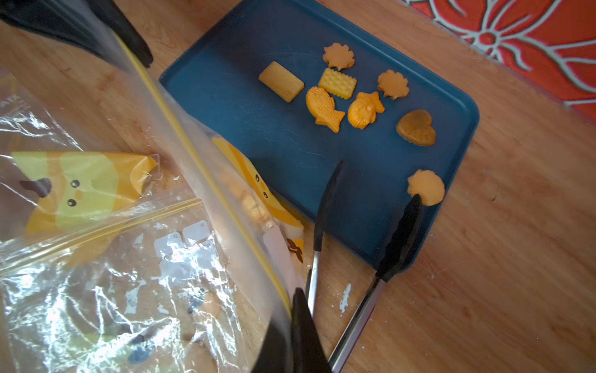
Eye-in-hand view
Operator: For a straight-on approach to the blue tray located at <258, 129>, what lateral and vertical repositioning does the gripper need first?
Robot: left by 1.8 inches; up by 0.9 inches
Operator: how far till the fingertips are even with the blue tray located at <258, 129>
Robot: 8.3 inches
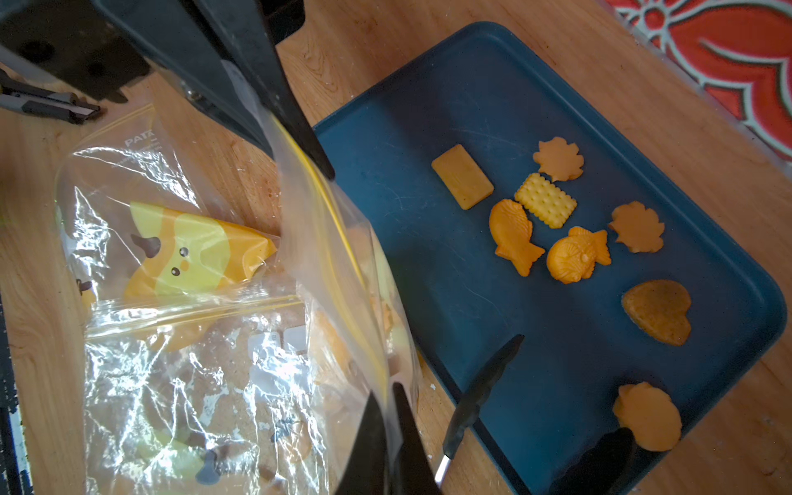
Operator: how far till the fingertips are even with the tray located at <429, 278>
Robot: 5.9 inches
